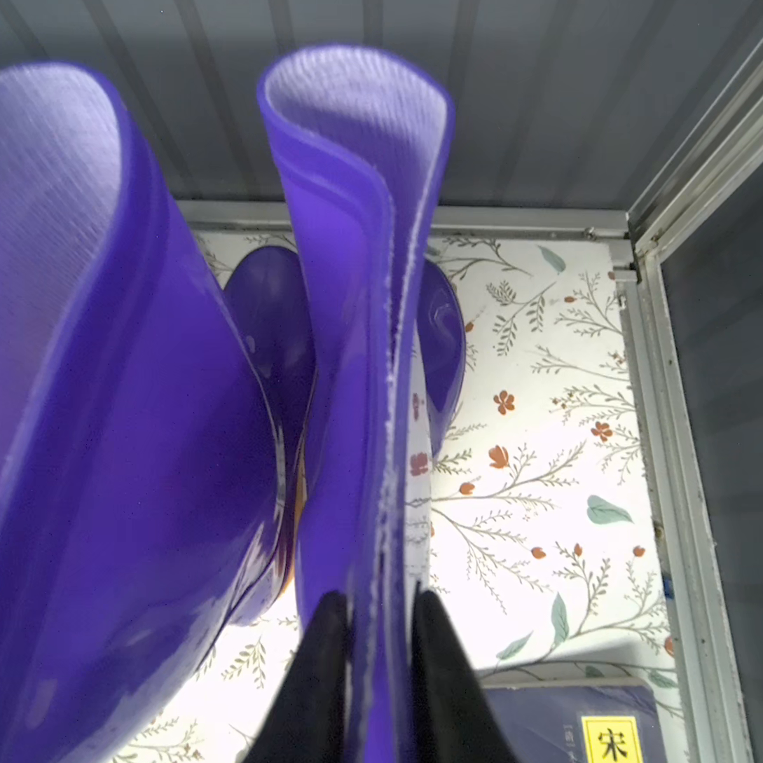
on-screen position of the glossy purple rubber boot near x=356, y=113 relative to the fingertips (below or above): above
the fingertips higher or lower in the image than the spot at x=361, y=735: higher
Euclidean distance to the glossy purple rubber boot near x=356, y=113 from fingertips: 10.3 centimeters
